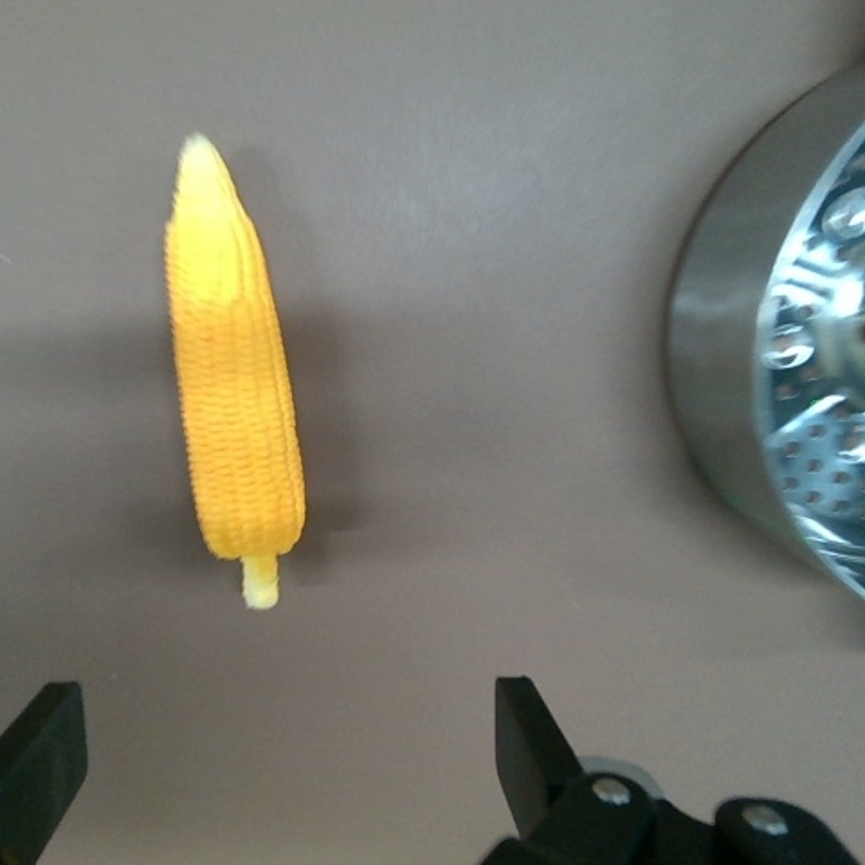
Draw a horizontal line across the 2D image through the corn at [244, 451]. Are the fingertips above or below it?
In the 2D image, the fingertips are below the corn at [244, 451].
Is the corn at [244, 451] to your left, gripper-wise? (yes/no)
Yes
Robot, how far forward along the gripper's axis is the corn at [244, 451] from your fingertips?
The axial distance from the jaws to the corn at [244, 451] is 5.4in.
